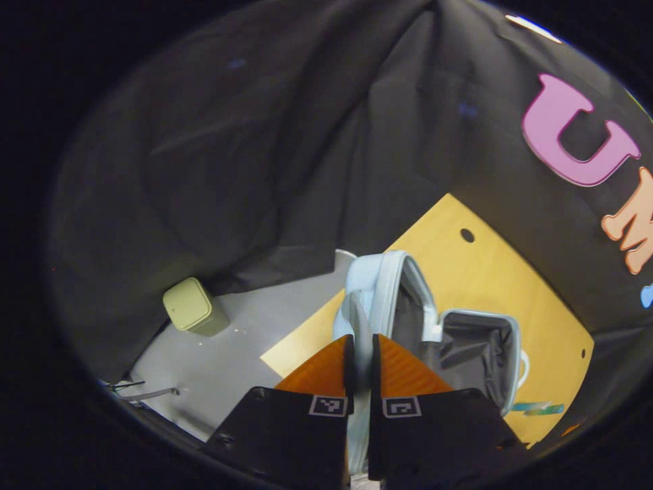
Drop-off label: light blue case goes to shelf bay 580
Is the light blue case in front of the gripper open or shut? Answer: The light blue case is open.
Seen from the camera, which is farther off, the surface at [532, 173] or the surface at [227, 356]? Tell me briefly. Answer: The surface at [227, 356], by depth.
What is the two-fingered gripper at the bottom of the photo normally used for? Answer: Grasping and holding objects
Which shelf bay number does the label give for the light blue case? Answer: Bay 580
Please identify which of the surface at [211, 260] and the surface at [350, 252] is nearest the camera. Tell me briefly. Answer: The surface at [211, 260].
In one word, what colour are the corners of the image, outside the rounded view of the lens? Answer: Black
